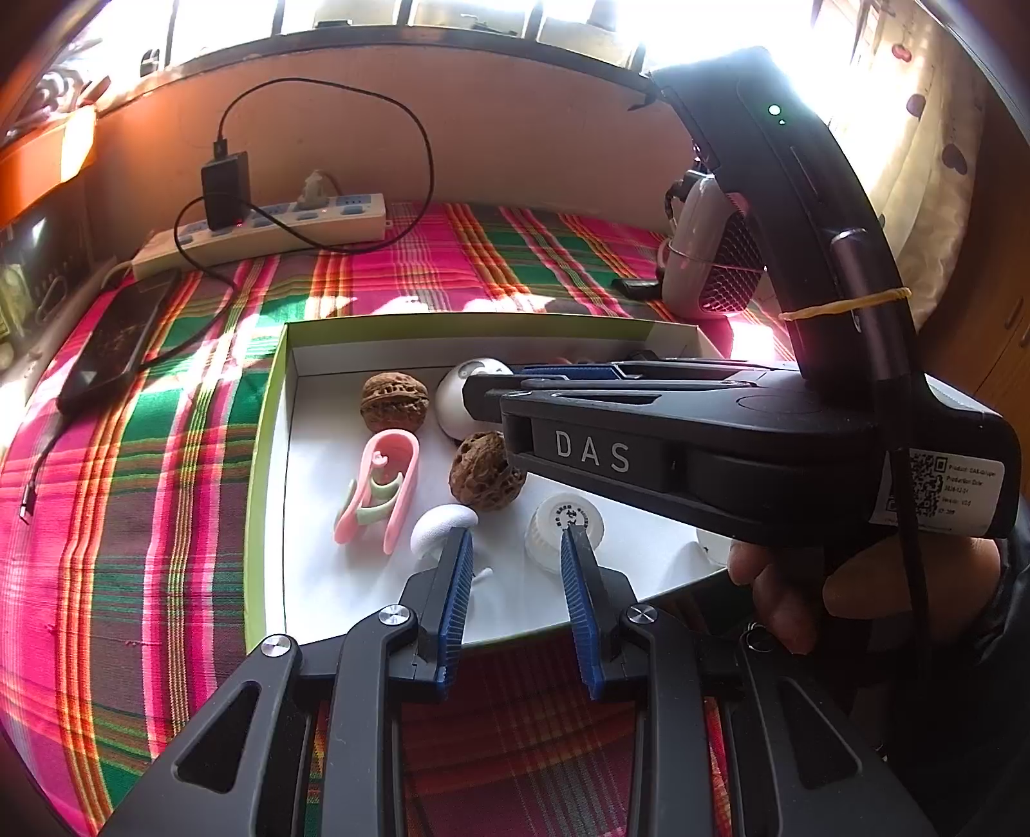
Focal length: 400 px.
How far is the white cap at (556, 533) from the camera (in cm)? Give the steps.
True size ≈ 3.1 cm
Edges: (527, 554), (595, 507)
Apparent size = √((595 − 527)² + (554 − 507)²) = 83 px
Distance from the camera = focal length × true size / apparent size = 400 × 3.1 / 83 = 14.9 cm
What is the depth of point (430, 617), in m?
0.079
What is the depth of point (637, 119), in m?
0.357
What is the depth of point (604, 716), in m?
0.115
